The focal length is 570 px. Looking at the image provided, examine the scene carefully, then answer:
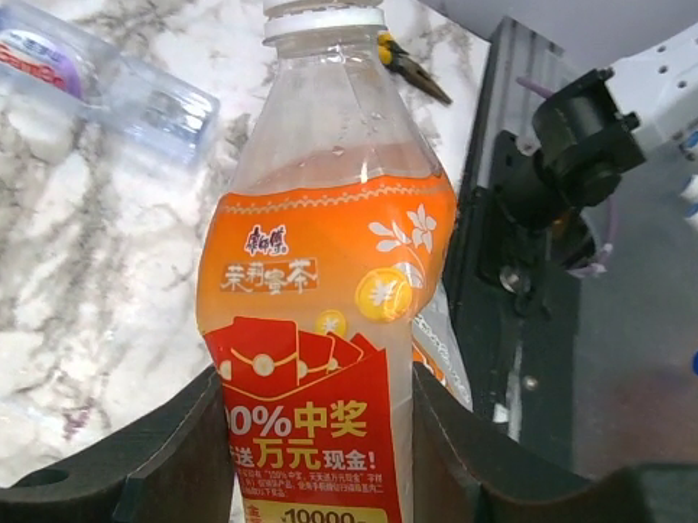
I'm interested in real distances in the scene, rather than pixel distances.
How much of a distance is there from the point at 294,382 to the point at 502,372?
38.5cm

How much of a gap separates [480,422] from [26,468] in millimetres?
303

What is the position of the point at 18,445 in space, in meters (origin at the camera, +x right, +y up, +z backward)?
(-0.187, -0.104, -0.310)

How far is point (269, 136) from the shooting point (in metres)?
0.14

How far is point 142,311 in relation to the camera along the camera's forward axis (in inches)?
14.82

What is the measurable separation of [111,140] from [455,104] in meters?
0.36

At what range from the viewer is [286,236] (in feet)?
0.40

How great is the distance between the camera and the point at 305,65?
140 mm

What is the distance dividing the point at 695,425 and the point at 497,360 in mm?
222

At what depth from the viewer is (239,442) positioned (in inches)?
4.93

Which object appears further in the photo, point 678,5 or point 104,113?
point 678,5

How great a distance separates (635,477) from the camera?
3.4 cm

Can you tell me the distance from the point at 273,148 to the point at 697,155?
0.76m

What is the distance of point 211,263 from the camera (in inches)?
5.06

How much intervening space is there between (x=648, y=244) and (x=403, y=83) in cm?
32.4

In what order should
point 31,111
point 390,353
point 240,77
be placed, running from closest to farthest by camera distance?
1. point 390,353
2. point 31,111
3. point 240,77

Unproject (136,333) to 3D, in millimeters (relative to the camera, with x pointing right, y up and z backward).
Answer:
(-139, -47, -367)

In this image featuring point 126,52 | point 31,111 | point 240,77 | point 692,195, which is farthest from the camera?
point 692,195

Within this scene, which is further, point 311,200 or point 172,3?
point 172,3

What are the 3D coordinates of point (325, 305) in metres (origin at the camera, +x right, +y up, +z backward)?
(-0.005, -0.009, -0.114)

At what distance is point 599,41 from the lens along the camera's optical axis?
73.6 centimetres

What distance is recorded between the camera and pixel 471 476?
73mm

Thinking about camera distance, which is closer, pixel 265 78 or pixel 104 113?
pixel 104 113
